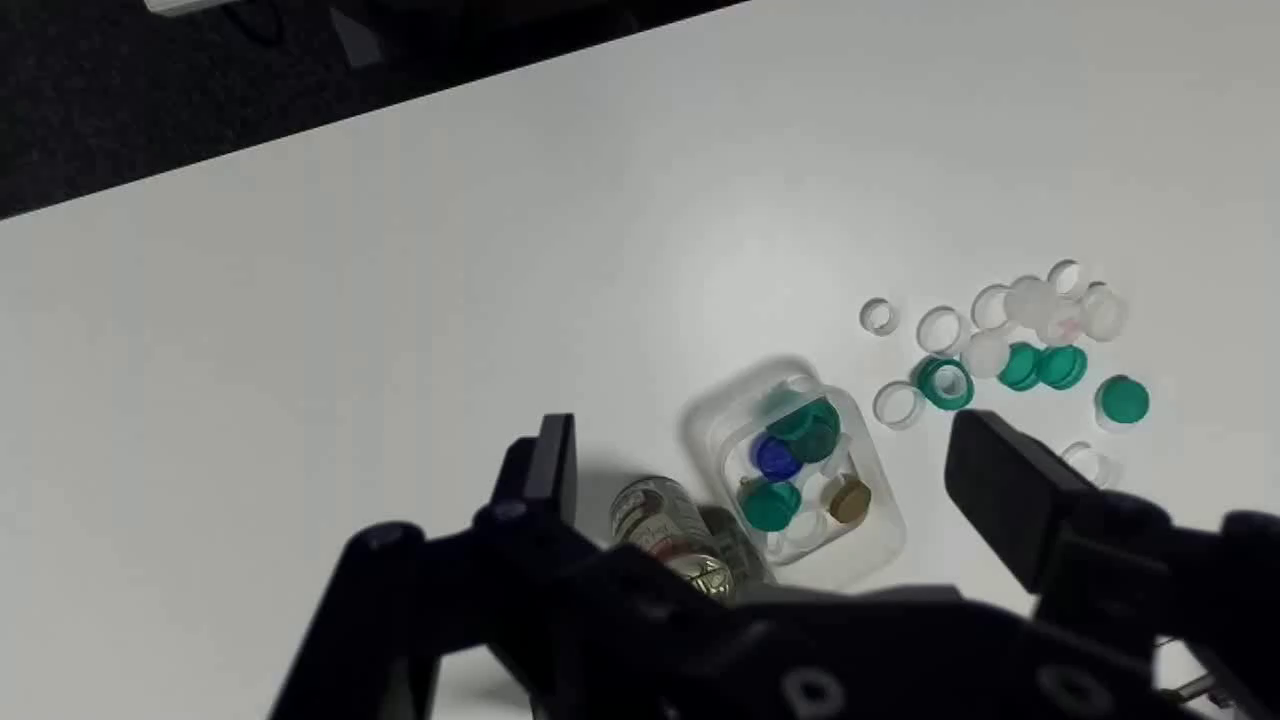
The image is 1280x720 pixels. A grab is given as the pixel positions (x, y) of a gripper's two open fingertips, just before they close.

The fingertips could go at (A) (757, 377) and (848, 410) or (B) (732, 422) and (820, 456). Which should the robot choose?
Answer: B

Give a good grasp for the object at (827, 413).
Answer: [[738, 473], [805, 518]]

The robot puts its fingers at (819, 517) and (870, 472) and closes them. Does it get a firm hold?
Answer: Yes

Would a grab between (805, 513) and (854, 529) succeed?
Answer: No

